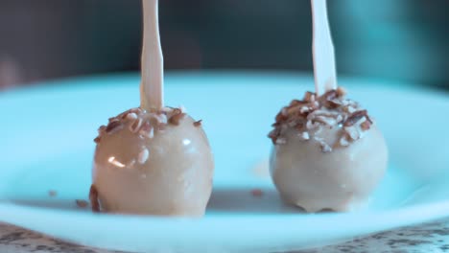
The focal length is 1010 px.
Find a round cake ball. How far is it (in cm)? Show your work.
Position in the image: (326, 153)
Opposite edges: (304, 97), (349, 210)
Size in the image = sqrt((349 - 304)^2 + (210 - 97)^2) = 122 px
Real size ≈ 4.3 cm
Depth = focal length * real size / size in the image = 1010 * 4.3 / 122 = 35.6 cm
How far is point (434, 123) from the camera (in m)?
0.441
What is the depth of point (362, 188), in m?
0.358
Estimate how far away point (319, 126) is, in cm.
35.6
